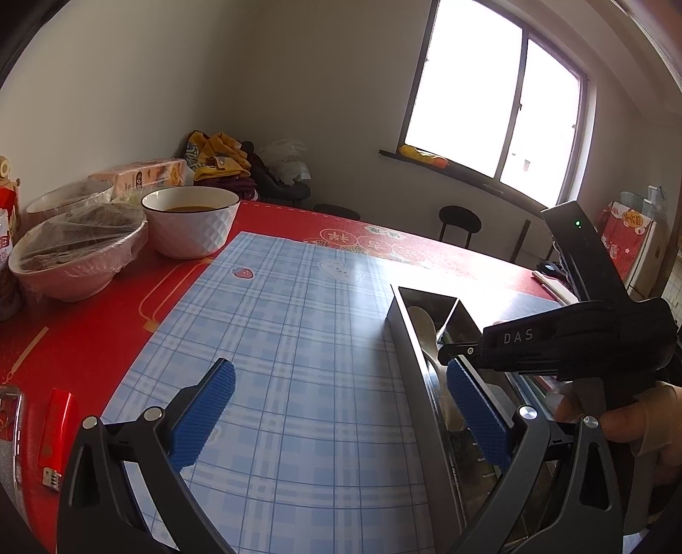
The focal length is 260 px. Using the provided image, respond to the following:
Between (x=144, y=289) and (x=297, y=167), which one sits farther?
(x=297, y=167)

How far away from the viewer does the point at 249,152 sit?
0.969 metres

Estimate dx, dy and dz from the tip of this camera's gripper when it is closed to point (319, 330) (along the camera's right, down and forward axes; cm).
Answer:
(-1.9, 1.1, 12.3)

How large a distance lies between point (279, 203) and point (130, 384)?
970 millimetres

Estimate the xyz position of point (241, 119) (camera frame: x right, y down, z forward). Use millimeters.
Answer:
(-483, -812, 1047)

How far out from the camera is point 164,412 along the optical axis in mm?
62

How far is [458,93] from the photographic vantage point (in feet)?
3.583

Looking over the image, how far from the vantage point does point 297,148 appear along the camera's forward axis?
3.212ft

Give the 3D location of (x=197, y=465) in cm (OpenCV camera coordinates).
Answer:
(-8.5, 11.0, 11.3)

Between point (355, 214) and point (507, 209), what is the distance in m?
0.939

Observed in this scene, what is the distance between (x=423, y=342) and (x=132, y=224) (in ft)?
1.085

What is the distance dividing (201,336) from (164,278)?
0.374 feet

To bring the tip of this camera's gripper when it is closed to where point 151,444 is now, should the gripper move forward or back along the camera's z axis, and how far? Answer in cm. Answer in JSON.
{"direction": "back", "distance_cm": 8.3}

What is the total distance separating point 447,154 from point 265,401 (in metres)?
1.546

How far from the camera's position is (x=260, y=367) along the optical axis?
19.7cm

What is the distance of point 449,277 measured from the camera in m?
0.450

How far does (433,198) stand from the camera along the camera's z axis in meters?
1.272

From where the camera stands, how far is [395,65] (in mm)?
948

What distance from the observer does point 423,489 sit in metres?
0.128

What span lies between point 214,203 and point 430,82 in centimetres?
140.5

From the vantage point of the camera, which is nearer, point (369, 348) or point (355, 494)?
point (355, 494)

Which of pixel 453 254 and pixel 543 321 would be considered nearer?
pixel 543 321

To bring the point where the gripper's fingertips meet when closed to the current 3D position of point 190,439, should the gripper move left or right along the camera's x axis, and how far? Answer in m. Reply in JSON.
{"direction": "left", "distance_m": 0.047}

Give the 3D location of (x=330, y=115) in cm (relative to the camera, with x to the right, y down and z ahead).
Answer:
(-4.0, -80.5, 107.7)

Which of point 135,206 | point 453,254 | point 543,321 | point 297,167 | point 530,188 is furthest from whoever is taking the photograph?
point 530,188

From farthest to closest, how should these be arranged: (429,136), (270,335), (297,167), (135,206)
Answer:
1. (429,136)
2. (297,167)
3. (135,206)
4. (270,335)

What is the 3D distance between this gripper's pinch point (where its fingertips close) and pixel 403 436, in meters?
0.098
